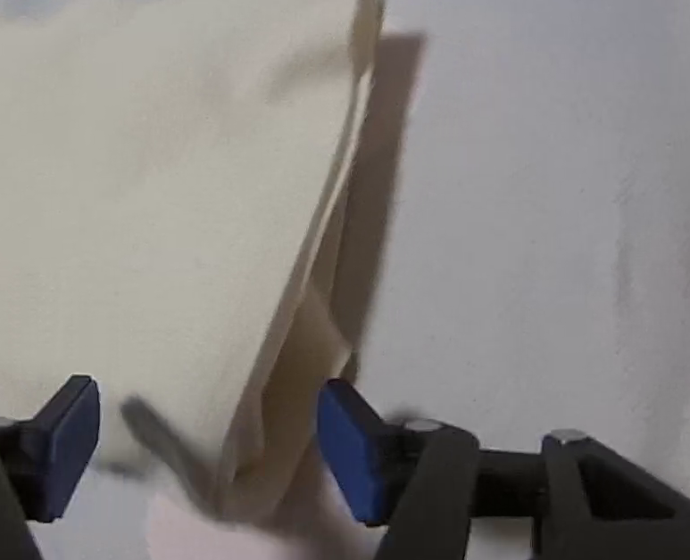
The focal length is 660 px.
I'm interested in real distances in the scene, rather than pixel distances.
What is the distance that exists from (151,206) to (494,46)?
12.4 centimetres

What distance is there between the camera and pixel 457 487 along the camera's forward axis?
8.2 centimetres

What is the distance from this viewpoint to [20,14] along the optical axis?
1.149 ft

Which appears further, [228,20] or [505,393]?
[228,20]

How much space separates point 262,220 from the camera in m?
0.180

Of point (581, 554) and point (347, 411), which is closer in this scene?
point (581, 554)

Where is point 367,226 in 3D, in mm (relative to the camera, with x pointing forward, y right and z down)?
(206, 7, -16)

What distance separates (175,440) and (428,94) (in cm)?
13.6

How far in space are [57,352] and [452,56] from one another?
0.157 meters

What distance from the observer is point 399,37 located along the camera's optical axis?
229 mm

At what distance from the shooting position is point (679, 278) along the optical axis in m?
0.164

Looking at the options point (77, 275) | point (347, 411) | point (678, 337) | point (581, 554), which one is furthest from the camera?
point (77, 275)

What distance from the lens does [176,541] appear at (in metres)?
0.190

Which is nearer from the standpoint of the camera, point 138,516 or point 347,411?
point 347,411

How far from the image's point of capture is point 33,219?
210 millimetres

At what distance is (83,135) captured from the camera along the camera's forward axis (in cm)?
21.6

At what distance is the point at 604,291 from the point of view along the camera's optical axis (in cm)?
17.1

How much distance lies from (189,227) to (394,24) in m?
0.110

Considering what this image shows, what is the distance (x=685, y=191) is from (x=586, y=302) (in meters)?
0.043

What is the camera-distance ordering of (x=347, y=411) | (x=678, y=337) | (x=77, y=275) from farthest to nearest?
(x=77, y=275) > (x=678, y=337) > (x=347, y=411)

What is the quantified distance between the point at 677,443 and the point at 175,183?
158 millimetres

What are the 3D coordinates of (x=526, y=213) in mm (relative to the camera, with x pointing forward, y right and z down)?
(188, 52, -18)

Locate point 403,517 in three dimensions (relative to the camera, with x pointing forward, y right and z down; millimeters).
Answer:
(75, 7, 27)
